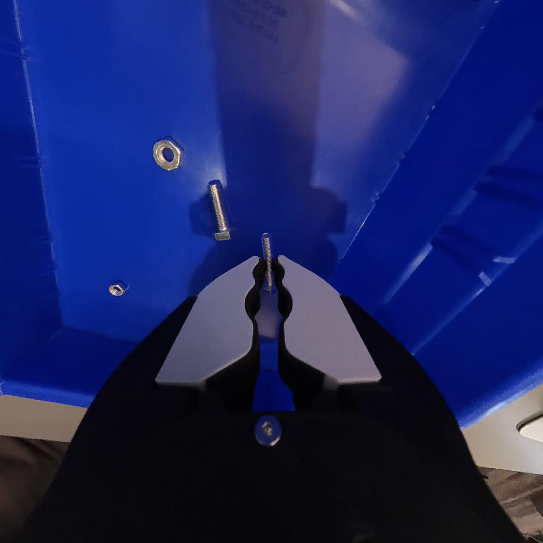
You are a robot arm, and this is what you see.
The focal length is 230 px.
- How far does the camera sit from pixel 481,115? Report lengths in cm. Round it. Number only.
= 9
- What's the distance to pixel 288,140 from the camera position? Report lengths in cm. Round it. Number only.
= 12
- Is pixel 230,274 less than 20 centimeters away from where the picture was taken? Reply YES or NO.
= YES
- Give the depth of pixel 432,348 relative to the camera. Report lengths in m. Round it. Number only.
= 0.09
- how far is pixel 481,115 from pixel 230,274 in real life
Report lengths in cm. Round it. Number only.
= 12
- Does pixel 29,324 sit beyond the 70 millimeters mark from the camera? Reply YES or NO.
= YES
